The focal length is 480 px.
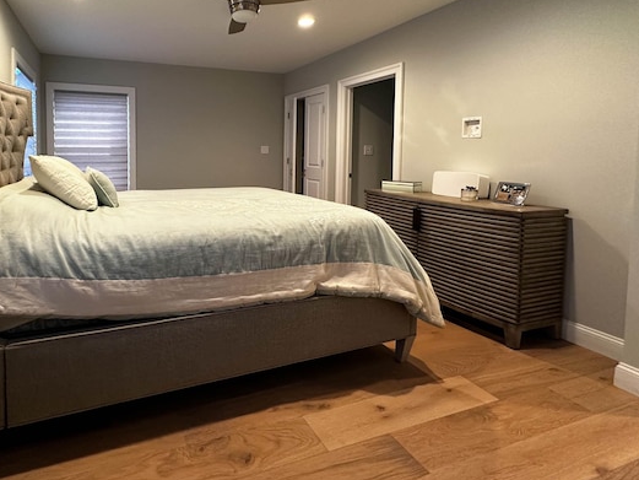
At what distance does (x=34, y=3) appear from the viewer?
395 cm

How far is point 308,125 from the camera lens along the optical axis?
6.42 metres

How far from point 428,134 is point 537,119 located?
1.14 m

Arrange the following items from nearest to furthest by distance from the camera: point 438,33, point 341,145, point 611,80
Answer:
point 611,80 → point 438,33 → point 341,145

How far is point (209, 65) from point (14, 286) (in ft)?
17.8

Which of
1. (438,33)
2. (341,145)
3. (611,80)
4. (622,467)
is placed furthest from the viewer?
(341,145)

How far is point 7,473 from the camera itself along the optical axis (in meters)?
1.55

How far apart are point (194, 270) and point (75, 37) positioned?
169 inches

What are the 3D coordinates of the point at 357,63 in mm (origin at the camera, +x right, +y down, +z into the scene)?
(394, -1833, 5122)

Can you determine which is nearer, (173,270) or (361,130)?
(173,270)

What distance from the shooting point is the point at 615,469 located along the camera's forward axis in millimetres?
1640

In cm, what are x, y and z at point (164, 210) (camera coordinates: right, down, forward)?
(-72, -14, 224)

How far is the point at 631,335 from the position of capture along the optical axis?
2.24 metres

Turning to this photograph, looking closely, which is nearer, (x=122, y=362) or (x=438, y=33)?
(x=122, y=362)

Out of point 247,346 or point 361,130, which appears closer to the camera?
point 247,346

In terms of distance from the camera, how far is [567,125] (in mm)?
2945

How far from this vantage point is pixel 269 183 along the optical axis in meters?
7.12

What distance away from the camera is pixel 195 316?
192 centimetres

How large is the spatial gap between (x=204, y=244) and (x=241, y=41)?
3859 millimetres

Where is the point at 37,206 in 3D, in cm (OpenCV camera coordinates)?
(-107, -12, 182)

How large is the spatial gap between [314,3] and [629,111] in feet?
7.95

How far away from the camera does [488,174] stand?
352 centimetres

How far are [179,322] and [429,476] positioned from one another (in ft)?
3.51
